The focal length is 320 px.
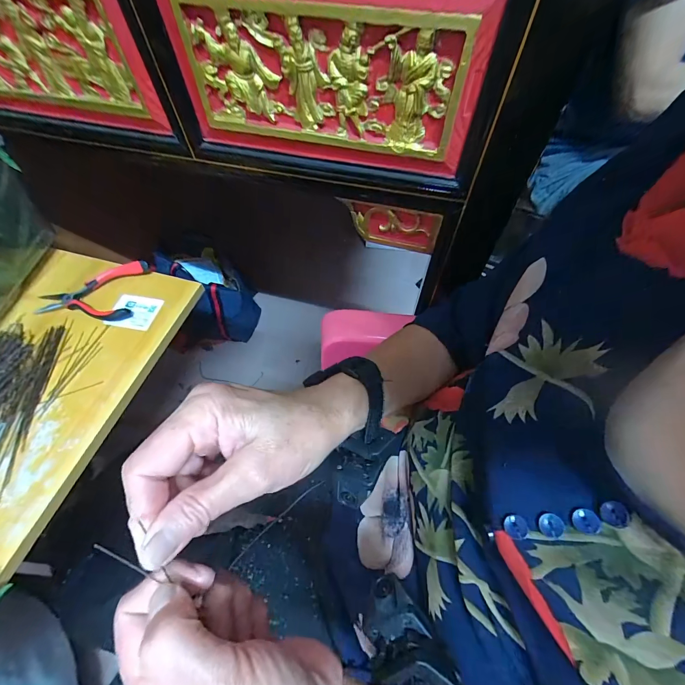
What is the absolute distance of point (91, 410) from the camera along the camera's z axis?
0.349 meters

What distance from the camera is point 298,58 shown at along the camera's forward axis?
250 millimetres

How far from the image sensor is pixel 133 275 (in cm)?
44.2

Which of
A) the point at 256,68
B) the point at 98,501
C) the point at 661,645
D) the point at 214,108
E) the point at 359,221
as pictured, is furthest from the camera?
the point at 98,501

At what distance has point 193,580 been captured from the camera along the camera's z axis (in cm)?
15.4

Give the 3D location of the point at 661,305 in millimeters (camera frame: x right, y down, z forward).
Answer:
(154, -18, 157)

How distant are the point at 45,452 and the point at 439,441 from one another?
381mm

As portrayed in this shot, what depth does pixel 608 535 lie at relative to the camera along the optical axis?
16.3cm

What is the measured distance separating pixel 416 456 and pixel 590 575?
0.433ft

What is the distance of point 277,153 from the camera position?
1.053 feet

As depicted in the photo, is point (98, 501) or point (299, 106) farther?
point (98, 501)

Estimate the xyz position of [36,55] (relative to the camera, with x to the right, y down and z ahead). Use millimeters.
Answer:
(-288, -270, 305)

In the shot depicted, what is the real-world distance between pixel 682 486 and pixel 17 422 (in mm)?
526

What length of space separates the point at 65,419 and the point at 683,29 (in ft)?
3.191

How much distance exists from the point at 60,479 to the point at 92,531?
1.434 feet

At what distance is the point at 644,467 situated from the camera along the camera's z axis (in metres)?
0.151

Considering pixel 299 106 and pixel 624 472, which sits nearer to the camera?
pixel 624 472

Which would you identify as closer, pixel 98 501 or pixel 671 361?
pixel 671 361

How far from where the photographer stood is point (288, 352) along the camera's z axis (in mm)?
1041

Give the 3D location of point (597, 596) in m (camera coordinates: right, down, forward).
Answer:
(0.114, 0.114, 0.146)

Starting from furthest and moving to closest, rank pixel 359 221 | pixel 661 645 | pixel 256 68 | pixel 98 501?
pixel 98 501 → pixel 359 221 → pixel 256 68 → pixel 661 645

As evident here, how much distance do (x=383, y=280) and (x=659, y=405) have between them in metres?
0.987

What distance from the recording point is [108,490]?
0.670 metres
